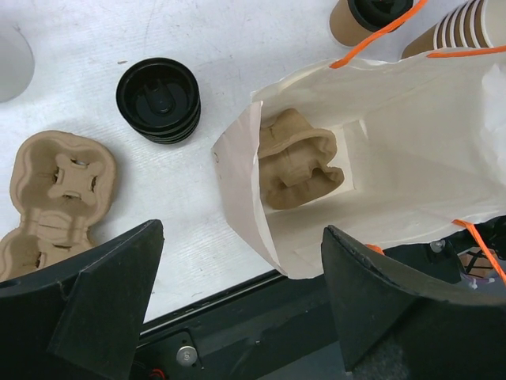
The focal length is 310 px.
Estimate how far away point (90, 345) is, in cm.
8.5
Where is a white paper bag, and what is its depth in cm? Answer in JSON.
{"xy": [417, 123], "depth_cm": 33.5}
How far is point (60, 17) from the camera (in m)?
0.390
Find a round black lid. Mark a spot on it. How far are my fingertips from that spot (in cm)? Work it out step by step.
Where the fingertips would meet: at (240, 229), depth ≈ 14.9 cm
Round black lid: at (156, 93), depth ≈ 35.6 cm
Ahead = object depth - fingertip depth = 35.6 - 14.9 = 20.7 cm
Right of the fingertips ≈ -10.4 cm
Down from the fingertips ≈ -13.2 cm
Distance = sqrt(ahead^2 + right^2 + down^2) = sqrt(20.7^2 + (-10.4)^2 + (-13.2)^2) = 26.7 cm
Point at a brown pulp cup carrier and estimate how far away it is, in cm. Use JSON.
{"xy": [64, 173], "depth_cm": 38.6}
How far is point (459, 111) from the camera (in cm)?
28.1
